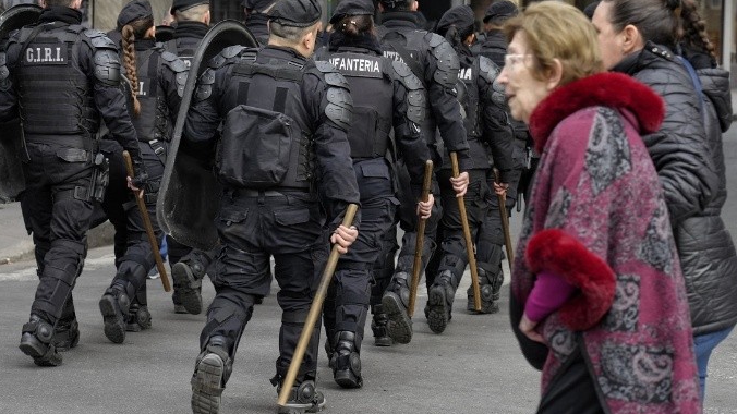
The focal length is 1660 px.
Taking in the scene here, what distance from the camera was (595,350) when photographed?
3784mm

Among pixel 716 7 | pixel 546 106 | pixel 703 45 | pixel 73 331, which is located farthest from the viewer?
pixel 716 7

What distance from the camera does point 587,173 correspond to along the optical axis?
372 cm

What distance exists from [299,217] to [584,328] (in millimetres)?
3025

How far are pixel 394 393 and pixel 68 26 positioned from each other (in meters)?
2.39

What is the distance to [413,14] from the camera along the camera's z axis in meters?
8.88

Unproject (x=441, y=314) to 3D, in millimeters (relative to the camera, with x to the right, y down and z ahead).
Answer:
(393, 582, 8985)

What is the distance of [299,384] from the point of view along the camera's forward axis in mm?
6905

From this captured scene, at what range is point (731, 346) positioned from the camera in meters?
8.71

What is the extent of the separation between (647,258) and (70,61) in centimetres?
467

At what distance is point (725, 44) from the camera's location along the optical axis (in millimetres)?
43595

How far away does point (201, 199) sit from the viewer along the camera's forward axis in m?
7.44

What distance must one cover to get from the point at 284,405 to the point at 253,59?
1.42 metres

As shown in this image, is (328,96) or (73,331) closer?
(328,96)

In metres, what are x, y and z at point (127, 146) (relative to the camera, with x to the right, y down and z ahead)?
(-1.18, -0.30, 8.08)

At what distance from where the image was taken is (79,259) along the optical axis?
7.99 m

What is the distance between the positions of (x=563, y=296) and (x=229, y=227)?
3.11 metres

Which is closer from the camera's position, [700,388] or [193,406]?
[700,388]

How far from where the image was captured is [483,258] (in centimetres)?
993

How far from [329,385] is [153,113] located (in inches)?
102

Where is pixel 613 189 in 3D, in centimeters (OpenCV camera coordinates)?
(55, -4, 373)

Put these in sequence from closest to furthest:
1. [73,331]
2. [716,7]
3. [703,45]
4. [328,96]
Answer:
[703,45] → [328,96] → [73,331] → [716,7]
